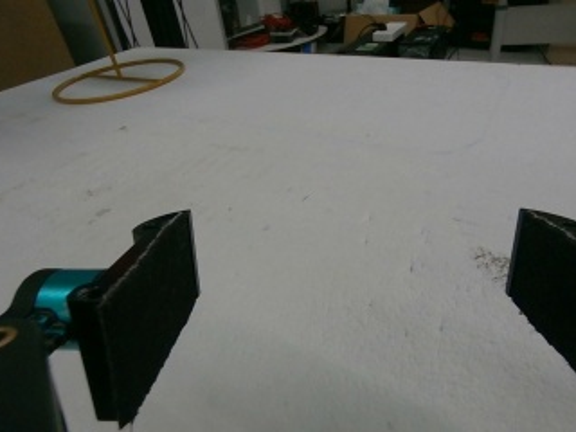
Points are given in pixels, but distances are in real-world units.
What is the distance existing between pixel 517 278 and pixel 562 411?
54 millimetres

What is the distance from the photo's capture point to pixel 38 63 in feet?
5.615

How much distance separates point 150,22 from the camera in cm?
139.6

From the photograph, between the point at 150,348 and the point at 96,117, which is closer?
the point at 150,348

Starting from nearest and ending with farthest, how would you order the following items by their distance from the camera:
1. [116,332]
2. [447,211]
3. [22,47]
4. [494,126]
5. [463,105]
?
[116,332]
[447,211]
[494,126]
[463,105]
[22,47]

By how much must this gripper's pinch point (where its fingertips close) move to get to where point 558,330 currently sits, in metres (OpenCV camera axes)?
(0.043, 0.018, -0.031)

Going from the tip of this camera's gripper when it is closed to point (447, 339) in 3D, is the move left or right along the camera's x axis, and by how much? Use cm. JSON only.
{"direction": "right", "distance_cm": 4.3}

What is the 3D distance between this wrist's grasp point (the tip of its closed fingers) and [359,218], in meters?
0.097

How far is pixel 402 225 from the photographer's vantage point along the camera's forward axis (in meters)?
0.196

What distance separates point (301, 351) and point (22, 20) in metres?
2.009

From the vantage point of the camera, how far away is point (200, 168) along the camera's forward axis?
27.9 centimetres

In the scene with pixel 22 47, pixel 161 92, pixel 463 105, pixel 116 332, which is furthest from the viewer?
pixel 22 47

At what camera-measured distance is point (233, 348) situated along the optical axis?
15.3 cm

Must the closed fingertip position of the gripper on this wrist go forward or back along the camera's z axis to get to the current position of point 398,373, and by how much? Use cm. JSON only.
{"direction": "forward", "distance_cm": 2.2}

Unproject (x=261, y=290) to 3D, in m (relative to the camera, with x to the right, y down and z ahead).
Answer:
(-0.011, 0.033, 0.175)

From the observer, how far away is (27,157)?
13.41 inches

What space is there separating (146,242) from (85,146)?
30.2cm

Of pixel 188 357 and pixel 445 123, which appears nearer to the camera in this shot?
pixel 188 357

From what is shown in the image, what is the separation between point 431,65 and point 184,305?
38.5 cm

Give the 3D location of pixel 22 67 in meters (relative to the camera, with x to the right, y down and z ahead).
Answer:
(-1.090, -0.612, 1.667)

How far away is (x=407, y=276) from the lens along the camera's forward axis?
168 mm

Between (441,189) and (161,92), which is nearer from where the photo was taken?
(441,189)

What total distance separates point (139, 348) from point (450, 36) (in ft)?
9.638

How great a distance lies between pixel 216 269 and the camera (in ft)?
0.626

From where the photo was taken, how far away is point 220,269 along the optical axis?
0.625ft

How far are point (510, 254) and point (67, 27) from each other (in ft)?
7.652

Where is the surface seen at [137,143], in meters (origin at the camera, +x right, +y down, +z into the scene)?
(-0.124, -0.060, 0.332)
